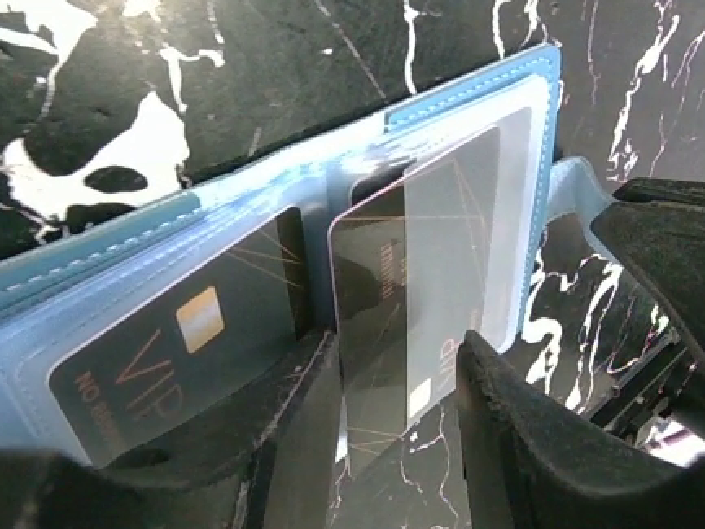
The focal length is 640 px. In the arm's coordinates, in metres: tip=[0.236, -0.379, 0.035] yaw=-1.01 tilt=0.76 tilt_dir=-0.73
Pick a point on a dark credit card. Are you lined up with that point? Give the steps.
Dark credit card: pixel (451, 189)
Going straight down, the gripper lands at: (384, 328)
Error right in the image ~ 0.026 m
Error up in the image ~ 0.026 m
Image right, in the arm's axes = (cos(yaw), sin(yaw)) = (cos(-1.01), sin(-1.01)) = (0.532, -0.847)
Image up, in the arm's axes = (-sin(yaw), cos(yaw)) = (0.847, 0.532)
Move = error right * image right + error up * image up = 0.026 * (0.532, -0.847) + 0.026 * (0.847, 0.532) = (0.036, -0.008) m
Goal = tip + move = (0.236, -0.379) + (0.036, -0.008) = (0.272, -0.387) m
Length of the move = sqrt(0.036**2 + (-0.008)**2) = 0.037 m
Lined up (within 0.02 m)? 0.037 >= 0.02, so no
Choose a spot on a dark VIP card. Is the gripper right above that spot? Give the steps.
Dark VIP card: pixel (212, 334)
Going straight down, the gripper lands at: (384, 328)
Error right in the image ~ -0.038 m
Error up in the image ~ 0.022 m
Image right, in the arm's axes = (cos(yaw), sin(yaw)) = (cos(-1.01), sin(-1.01)) = (0.532, -0.847)
Image up, in the arm's axes = (-sin(yaw), cos(yaw)) = (0.847, 0.532)
Move = error right * image right + error up * image up = -0.038 * (0.532, -0.847) + 0.022 * (0.847, 0.532) = (-0.002, 0.044) m
Goal = tip + move = (0.236, -0.379) + (-0.002, 0.044) = (0.234, -0.335) m
Length of the move = sqrt((-0.002)**2 + 0.044**2) = 0.044 m
Lined up (within 0.02 m)? 0.044 >= 0.02, so no
